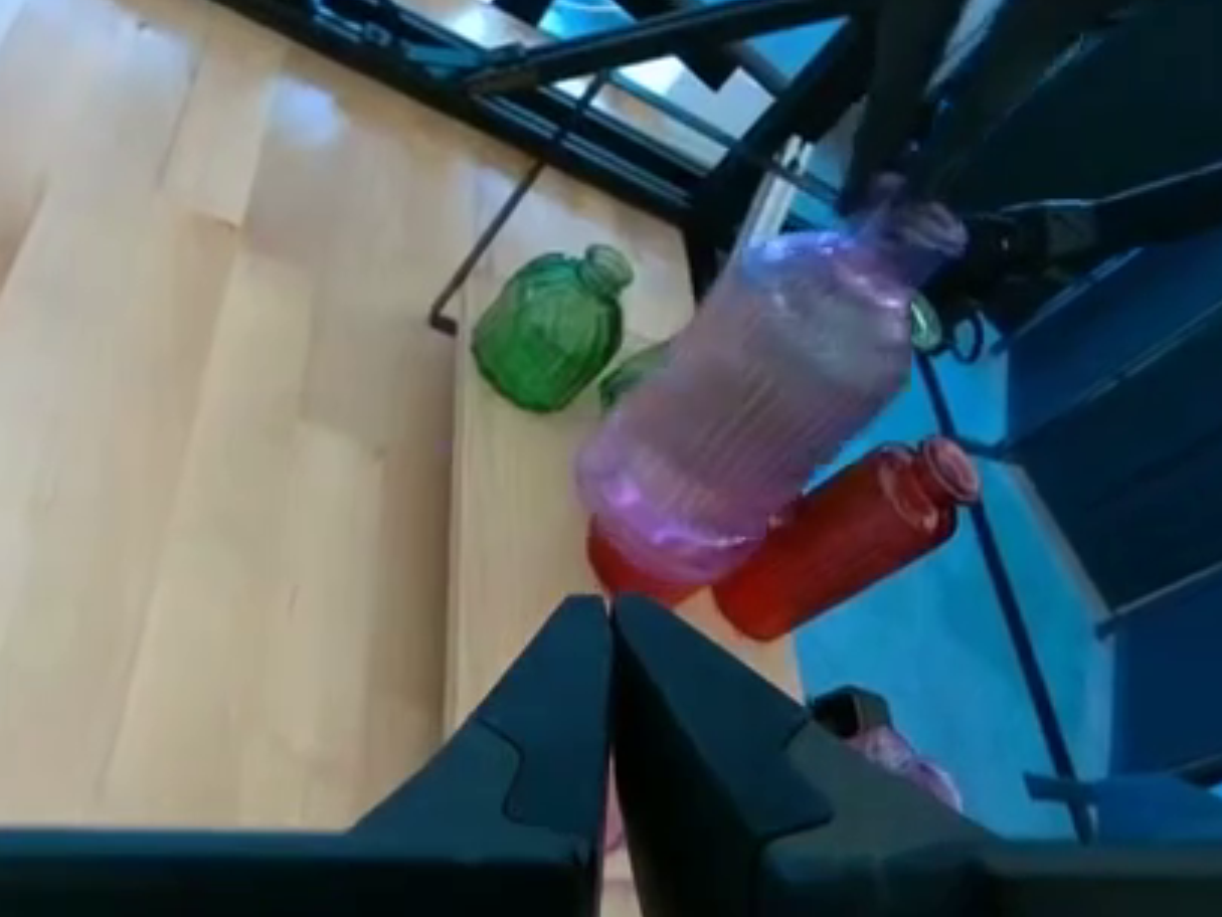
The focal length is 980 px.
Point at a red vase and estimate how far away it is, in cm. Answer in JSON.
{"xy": [873, 517], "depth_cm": 43.2}
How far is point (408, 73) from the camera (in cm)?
66.4
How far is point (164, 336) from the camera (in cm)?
46.5
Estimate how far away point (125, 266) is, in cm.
47.2
